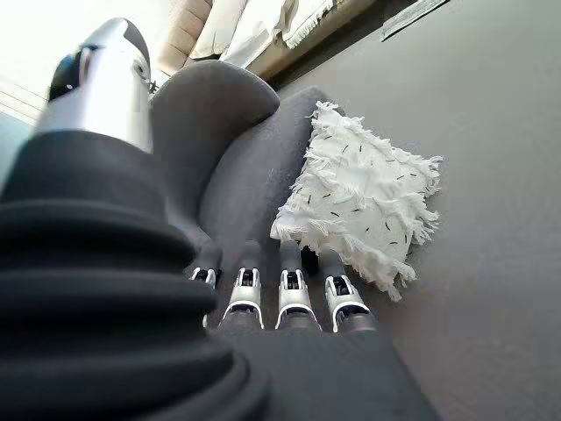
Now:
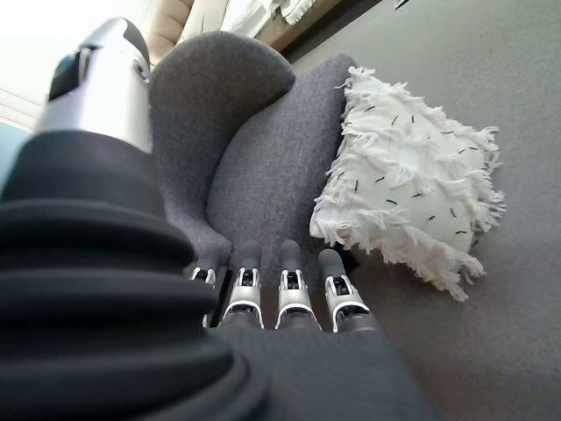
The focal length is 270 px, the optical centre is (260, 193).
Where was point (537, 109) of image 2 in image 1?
[473, 144]
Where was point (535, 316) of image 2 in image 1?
[448, 316]
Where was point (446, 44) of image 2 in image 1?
[415, 79]
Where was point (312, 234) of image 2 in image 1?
[271, 236]
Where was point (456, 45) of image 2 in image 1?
[422, 81]
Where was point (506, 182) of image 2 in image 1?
[441, 204]
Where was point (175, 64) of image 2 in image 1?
[179, 85]
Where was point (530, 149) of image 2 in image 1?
[463, 178]
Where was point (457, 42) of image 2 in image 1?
[423, 79]
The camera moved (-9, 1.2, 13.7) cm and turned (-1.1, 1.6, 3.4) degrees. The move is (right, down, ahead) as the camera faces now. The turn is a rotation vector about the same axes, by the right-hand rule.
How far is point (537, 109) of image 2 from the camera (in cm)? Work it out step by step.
Same point in image 1: (473, 144)
Lens distortion: small
Without the rotation = (473, 144) rotated by (1.1, -1.6, -3.4) degrees = (459, 128)
Disparity in x = 459 - 537 = -78 px
Pixels from centre = 459 - 260 = 199 px
Depth = (focal length * move right - pixels from centre * move ahead) / disparity = (270 * (-9) - 199 * 13.7) / (-78) = (-2430 - 2726.3) / (-78) = -5156.3 / (-78) = 66.1 cm
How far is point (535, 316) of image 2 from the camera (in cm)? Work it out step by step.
Same point in image 1: (448, 316)
Lens distortion: small
Without the rotation = (448, 316) rotated by (1.1, -1.6, -3.4) degrees = (442, 297)
Disparity in x = 442 - 535 = -93 px
Pixels from centre = 442 - 260 = 182 px
Depth = (focal length * move right - pixels from centre * move ahead) / disparity = (270 * (-9) - 182 * 13.7) / (-93) = (-2430 - 2493.4) / (-93) = -4923.4 / (-93) = 52.9 cm
